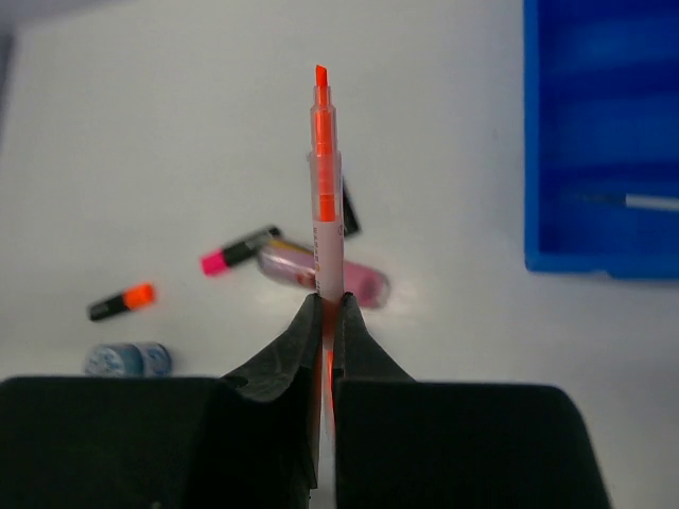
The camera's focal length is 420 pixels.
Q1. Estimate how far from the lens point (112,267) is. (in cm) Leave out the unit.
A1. 57.7

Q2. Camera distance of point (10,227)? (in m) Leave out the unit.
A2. 0.667

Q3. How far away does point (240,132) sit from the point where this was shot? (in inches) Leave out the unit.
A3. 21.3

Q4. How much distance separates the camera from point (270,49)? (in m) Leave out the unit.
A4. 0.547

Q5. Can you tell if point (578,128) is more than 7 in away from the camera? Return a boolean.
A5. true

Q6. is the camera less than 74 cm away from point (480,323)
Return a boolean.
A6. true

